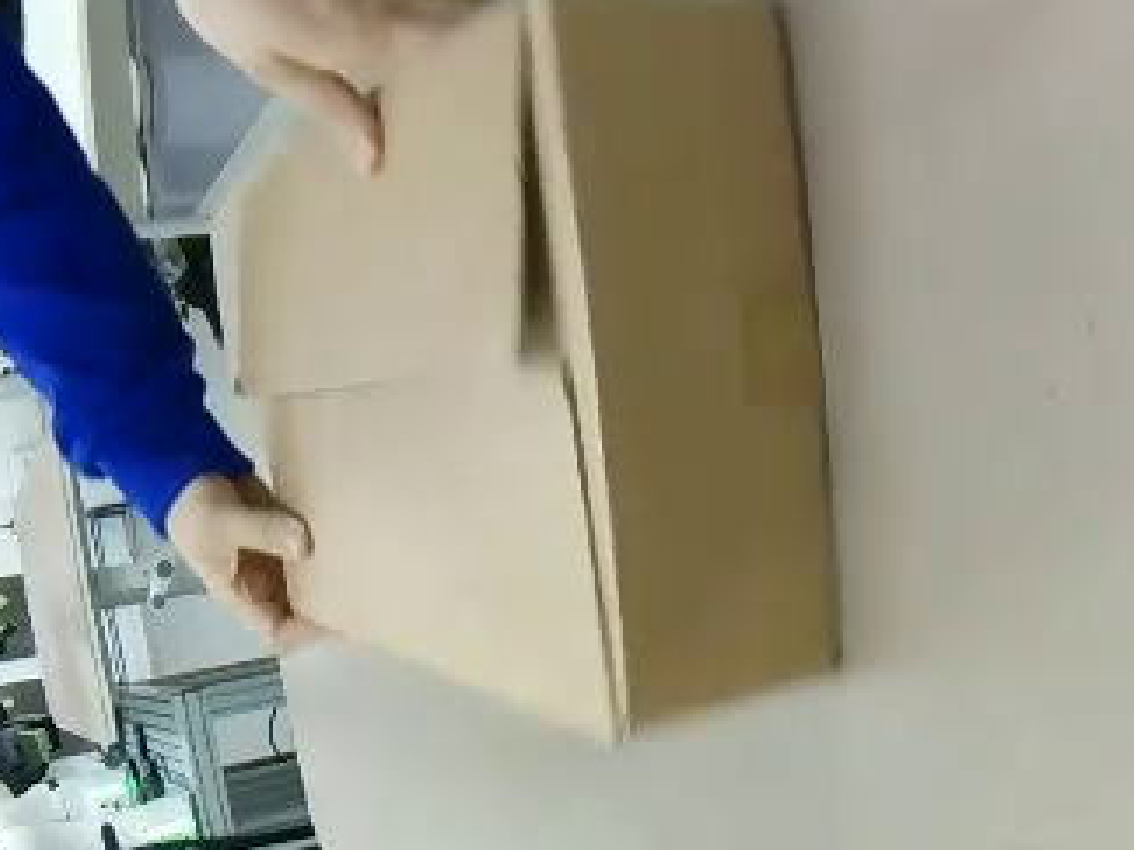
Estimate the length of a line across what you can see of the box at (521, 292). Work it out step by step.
Physical span ≈ 25.0 cm
Opposite edges: (491, 12), (568, 725)
Span in pixels = sqrt((568 - 491)^2 + (725 - 12)^2) = 717 px
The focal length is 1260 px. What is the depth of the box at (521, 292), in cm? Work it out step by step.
Depth = focal length * physical span / span in pixels = 1260 * 25.0 / 717 = 43.9 cm
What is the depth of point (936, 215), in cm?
39.1
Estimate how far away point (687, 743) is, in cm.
57.1
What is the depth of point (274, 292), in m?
0.658
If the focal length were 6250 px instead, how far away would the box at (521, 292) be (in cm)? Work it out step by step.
Depth = focal length * physical span / span in pixels = 6250 * 25.0 / 717 = 217.9 cm
